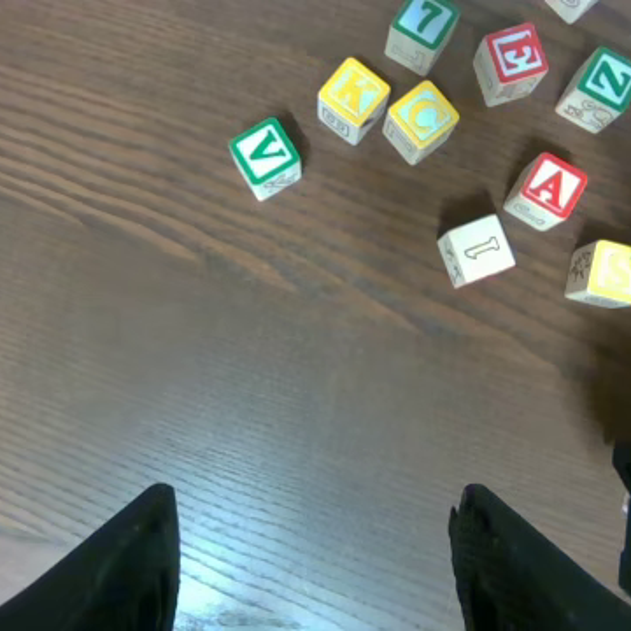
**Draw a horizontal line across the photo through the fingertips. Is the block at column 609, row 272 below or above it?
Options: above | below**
above

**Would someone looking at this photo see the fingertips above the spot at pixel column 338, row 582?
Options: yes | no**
yes

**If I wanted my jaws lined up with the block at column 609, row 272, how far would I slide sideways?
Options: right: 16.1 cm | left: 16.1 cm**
right: 16.1 cm

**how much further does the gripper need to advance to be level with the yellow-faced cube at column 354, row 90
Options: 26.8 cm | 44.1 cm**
26.8 cm

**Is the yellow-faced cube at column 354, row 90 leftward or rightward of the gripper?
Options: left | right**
right

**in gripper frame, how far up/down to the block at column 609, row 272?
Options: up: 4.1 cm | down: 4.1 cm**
down: 4.1 cm

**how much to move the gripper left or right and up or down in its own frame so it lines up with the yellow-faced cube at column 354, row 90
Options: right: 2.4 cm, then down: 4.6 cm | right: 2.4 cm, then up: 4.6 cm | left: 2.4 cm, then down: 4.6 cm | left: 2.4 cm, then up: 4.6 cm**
right: 2.4 cm, then up: 4.6 cm

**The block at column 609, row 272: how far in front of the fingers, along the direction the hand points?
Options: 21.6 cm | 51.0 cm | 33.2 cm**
21.6 cm

